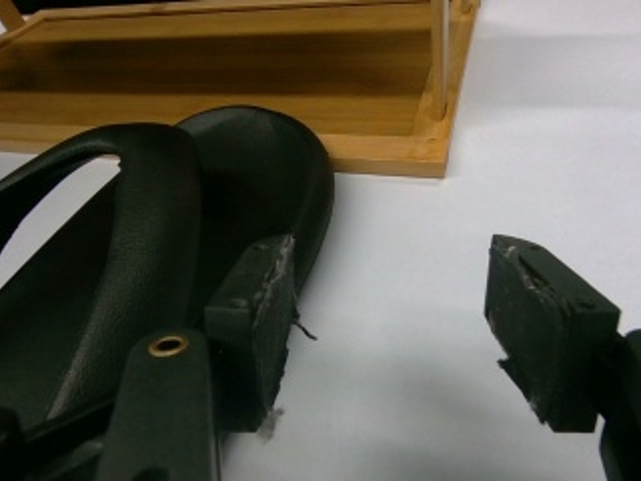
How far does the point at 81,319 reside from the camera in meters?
0.153

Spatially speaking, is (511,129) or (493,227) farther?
(511,129)

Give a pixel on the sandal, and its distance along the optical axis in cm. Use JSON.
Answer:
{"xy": [129, 261], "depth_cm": 12.2}

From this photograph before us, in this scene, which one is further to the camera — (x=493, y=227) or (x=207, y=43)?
(x=207, y=43)

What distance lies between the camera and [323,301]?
173 millimetres

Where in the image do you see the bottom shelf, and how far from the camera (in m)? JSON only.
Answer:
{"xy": [231, 91], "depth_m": 0.295}

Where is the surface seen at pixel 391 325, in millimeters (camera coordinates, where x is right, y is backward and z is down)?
(26, -159, 31)

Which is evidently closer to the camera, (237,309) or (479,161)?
(237,309)

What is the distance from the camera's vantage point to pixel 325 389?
0.148 meters

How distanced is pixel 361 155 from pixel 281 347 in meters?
0.147

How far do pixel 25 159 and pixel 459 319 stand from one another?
0.952 ft

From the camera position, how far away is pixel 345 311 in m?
0.168

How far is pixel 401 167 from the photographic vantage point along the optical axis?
8.25 inches

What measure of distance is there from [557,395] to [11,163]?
336 mm

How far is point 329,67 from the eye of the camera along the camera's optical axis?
293mm

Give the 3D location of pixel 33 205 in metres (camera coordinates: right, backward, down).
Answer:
(-0.100, -0.160, -0.012)

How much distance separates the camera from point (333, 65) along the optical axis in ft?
0.962

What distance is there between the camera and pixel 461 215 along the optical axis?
0.189 metres

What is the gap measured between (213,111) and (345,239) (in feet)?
0.342
